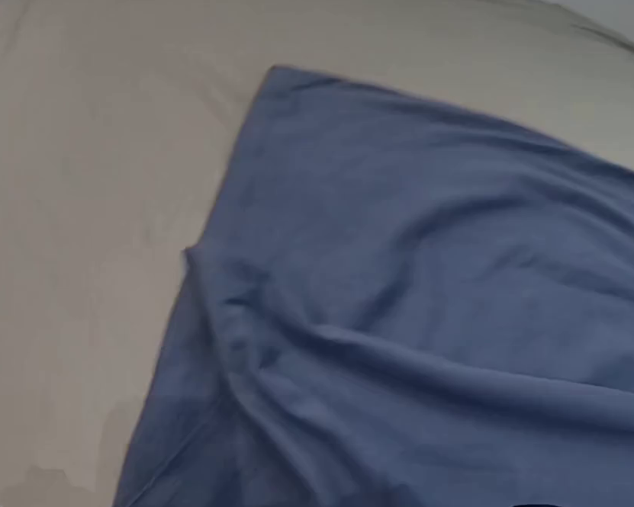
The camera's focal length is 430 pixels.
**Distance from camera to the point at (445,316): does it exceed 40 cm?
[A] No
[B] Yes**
[A] No

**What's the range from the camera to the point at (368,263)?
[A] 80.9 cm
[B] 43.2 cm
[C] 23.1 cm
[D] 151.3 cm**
[C] 23.1 cm

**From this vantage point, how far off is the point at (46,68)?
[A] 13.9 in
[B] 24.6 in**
[A] 13.9 in

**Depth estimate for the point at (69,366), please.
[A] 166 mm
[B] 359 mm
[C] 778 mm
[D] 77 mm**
[A] 166 mm

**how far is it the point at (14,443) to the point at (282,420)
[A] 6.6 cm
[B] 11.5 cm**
[B] 11.5 cm

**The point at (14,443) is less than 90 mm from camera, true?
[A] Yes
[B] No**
[B] No

